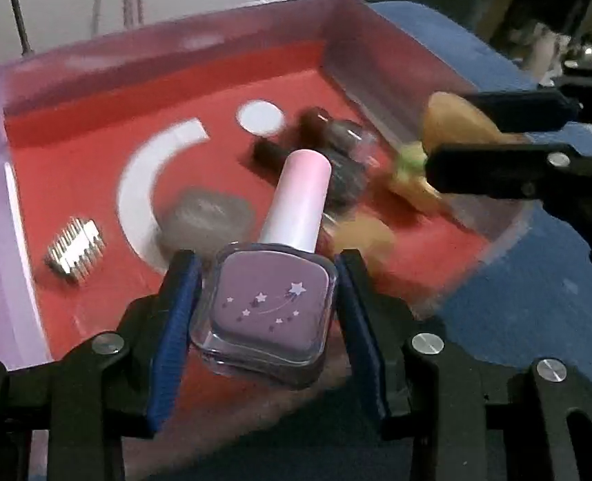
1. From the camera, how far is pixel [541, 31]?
Around 1721 mm
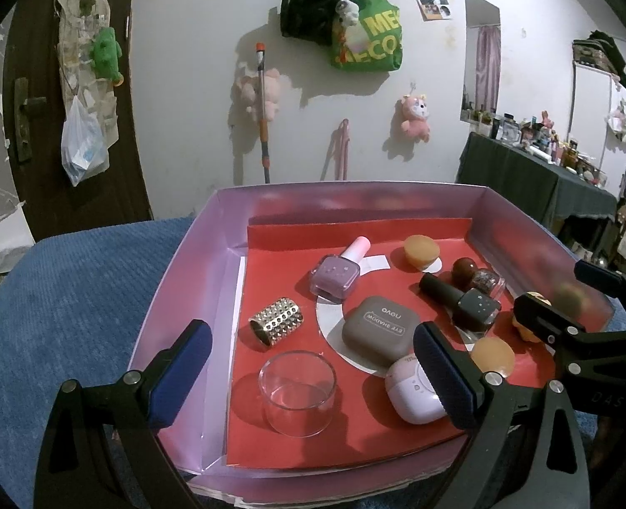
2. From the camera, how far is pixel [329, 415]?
Around 122 mm
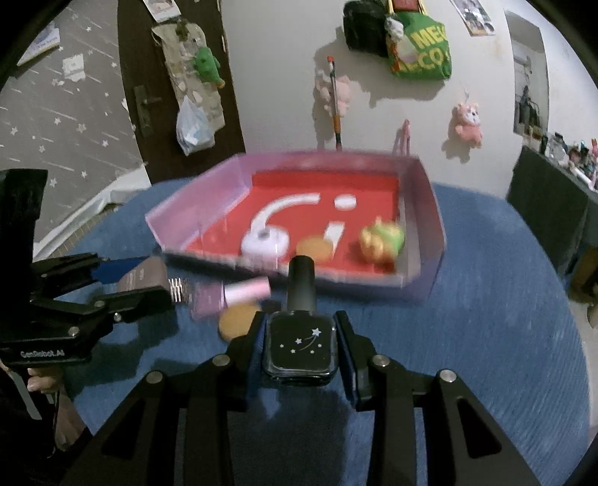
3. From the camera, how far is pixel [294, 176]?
Around 363 mm
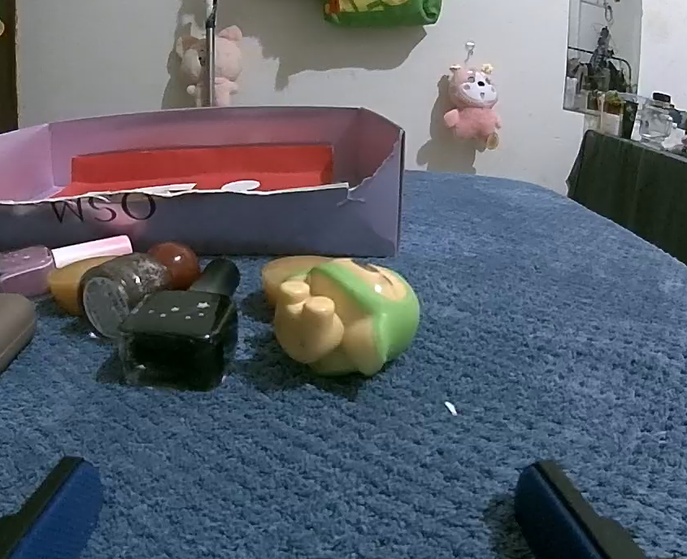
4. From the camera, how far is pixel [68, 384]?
Around 144 mm
